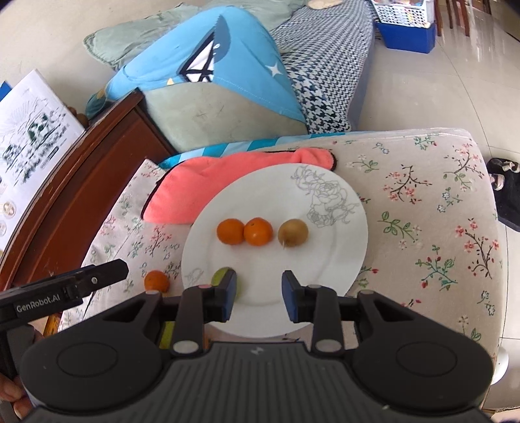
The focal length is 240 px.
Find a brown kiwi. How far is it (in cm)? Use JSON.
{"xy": [293, 232], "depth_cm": 22.6}
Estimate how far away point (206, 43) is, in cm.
28.2
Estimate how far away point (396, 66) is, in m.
0.990
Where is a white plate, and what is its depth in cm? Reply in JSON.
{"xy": [280, 193], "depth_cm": 28.8}
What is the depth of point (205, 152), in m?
0.464
